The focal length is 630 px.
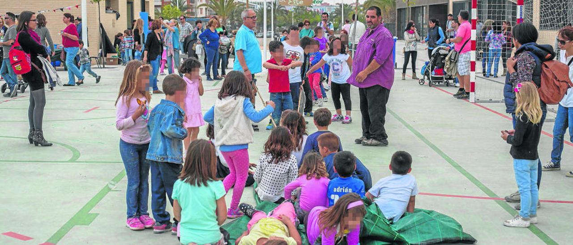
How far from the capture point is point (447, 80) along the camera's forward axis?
16938 mm

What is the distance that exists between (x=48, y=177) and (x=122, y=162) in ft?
3.47

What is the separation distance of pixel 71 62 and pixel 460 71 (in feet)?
32.1

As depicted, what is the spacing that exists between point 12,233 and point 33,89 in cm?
387

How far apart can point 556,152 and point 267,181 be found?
3.83 m

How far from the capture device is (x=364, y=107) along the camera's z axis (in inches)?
369

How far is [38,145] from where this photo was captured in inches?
361

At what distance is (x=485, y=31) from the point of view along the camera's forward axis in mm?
18328

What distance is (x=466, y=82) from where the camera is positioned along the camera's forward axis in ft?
46.5

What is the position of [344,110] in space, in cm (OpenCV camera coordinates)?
(119, -25, 1291)

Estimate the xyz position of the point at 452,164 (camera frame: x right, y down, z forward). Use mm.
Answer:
(2137, 539, 8102)

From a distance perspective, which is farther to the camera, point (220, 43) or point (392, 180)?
point (220, 43)

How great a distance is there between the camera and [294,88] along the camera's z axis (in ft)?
33.7

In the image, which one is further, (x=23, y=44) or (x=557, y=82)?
(x=23, y=44)

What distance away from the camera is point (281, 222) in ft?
16.3

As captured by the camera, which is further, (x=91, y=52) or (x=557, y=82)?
(x=91, y=52)

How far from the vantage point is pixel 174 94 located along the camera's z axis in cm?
539

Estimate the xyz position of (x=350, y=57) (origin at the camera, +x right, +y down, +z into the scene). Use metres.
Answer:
(1.14, -1.15, 11.14)

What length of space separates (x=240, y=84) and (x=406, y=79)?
44.3ft

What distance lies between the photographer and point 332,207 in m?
4.72

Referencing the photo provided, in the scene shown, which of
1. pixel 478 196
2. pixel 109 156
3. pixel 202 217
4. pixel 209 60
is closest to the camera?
pixel 202 217

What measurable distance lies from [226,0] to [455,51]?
1958 inches

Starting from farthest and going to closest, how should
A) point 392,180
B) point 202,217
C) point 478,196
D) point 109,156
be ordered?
1. point 109,156
2. point 478,196
3. point 392,180
4. point 202,217
